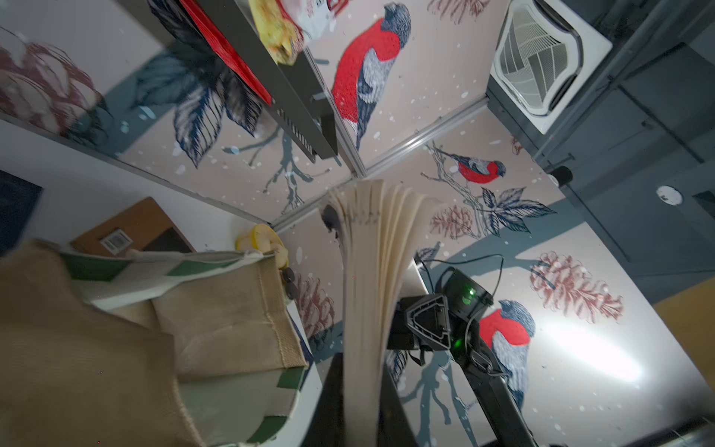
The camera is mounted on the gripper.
Which has the larger depth value, the spot at pixel column 512, row 190 or the spot at pixel column 188, row 164? Answer in a sentence.
In terms of distance to the camera, between the spot at pixel column 512, row 190 and the spot at pixel column 188, row 164 the larger belongs to the spot at pixel column 512, row 190.
Using depth, how far is the spot at pixel column 153, row 392 from the spot at pixel column 645, row 316? Answer in a sentence.
Going straight from the spot at pixel column 153, row 392 to the spot at pixel column 645, row 316 covers 1.050 m.
What's the depth to the spot at pixel column 645, row 316? Answer in a sentence.
From where the picture was taken, the spot at pixel column 645, row 316 is about 0.668 m away.
Is the spot at pixel column 153, row 392 nearer to the camera than the spot at pixel column 250, row 353, or the other way round? Answer in a sentence.
Of the spot at pixel column 250, row 353 and the spot at pixel column 153, row 392, the camera is closer to the spot at pixel column 153, row 392.
Please tell me the depth of the spot at pixel column 514, row 349 as seen from the camera. Answer in a sentence.
Measured from the camera, the spot at pixel column 514, row 349 is 0.736 m away.
depth from camera for the spot at pixel column 337, row 84
Answer in a sentence.
The depth of the spot at pixel column 337, row 84 is 0.632 m.
